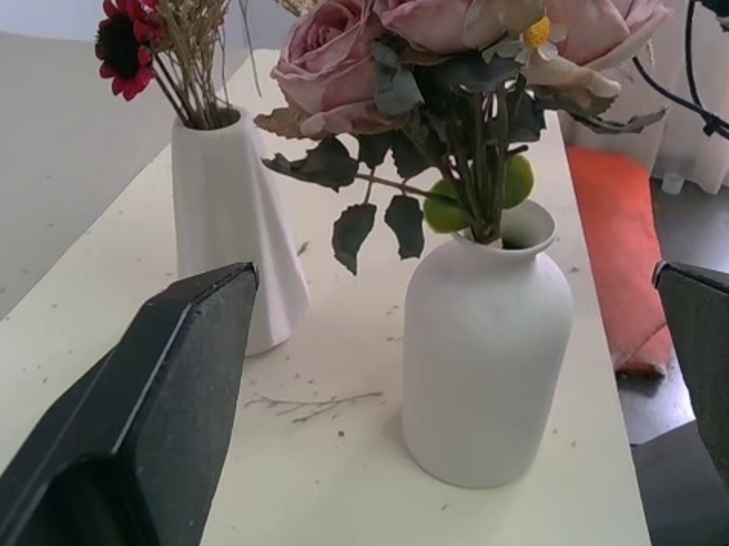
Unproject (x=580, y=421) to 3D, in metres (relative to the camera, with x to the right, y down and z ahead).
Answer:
(0.121, 0.083, 0.334)

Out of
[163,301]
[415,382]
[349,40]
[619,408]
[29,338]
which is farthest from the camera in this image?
[29,338]

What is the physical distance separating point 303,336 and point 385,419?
8.2 centimetres

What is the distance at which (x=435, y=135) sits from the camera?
218mm

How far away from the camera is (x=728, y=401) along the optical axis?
0.080 meters

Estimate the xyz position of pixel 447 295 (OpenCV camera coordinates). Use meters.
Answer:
(0.035, 0.009, 0.252)

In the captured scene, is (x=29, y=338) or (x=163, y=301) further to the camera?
(x=29, y=338)

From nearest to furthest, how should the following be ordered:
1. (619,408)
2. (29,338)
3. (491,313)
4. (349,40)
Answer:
1. (349,40)
2. (491,313)
3. (619,408)
4. (29,338)

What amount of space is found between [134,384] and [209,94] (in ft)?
0.849

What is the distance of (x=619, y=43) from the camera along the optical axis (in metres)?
0.191

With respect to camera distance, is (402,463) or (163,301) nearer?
(163,301)

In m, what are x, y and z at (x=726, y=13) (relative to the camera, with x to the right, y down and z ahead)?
(0.249, -0.179, 0.389)

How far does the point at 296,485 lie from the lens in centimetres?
30.7

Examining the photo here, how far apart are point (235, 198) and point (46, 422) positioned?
26.2 centimetres

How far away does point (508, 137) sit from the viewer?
8.57 inches

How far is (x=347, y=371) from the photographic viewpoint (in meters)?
0.363

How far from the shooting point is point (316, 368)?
0.366 meters

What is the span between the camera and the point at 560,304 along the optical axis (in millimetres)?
254

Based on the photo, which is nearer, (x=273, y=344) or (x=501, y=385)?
(x=501, y=385)

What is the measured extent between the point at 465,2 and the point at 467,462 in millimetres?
207

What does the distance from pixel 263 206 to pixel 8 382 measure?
0.186 m

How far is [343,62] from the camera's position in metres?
0.205

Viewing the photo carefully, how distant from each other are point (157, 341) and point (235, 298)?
21mm
